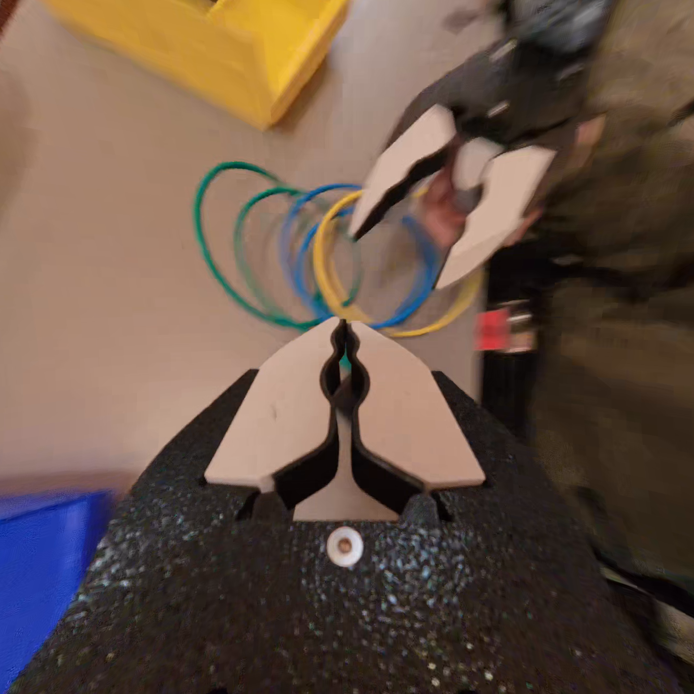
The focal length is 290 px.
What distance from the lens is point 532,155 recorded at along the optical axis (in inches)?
6.43

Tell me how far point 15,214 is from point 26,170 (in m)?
0.05

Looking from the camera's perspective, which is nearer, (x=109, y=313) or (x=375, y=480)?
(x=375, y=480)

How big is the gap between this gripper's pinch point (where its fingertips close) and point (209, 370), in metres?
0.20

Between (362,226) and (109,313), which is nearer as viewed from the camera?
(362,226)

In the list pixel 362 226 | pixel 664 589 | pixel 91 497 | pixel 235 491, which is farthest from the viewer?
pixel 664 589

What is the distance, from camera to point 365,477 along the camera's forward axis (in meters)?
0.07

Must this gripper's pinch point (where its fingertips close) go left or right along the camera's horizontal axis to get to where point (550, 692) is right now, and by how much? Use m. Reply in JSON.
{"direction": "right", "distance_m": 0.026}

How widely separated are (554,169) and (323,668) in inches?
8.58

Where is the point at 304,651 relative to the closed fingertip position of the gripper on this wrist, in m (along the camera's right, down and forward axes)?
(-0.005, 0.051, -0.104)

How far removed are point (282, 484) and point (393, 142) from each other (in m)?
0.20

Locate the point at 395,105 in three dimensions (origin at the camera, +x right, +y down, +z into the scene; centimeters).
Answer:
(6.5, -32.6, 39.3)

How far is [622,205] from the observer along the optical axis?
25.1 cm

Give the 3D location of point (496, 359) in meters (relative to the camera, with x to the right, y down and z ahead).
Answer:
(0.193, 0.016, 0.375)

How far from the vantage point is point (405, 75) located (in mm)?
407

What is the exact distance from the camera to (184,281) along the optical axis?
30.1 cm

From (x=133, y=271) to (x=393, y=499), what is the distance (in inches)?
13.27

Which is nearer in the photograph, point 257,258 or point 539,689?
point 539,689

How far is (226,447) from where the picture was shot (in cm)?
7.0

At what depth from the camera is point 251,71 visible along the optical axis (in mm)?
283

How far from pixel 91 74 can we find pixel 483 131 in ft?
1.42

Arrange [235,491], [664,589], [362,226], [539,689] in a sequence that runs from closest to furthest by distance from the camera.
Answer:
[539,689], [235,491], [362,226], [664,589]

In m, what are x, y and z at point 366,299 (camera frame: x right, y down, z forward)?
(0.022, -0.054, 0.332)

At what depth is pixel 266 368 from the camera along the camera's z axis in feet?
0.31

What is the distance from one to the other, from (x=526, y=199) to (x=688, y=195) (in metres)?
0.19

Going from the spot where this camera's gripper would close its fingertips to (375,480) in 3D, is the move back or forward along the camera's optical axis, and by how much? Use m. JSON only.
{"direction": "back", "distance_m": 0.071}

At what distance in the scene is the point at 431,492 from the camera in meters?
0.06
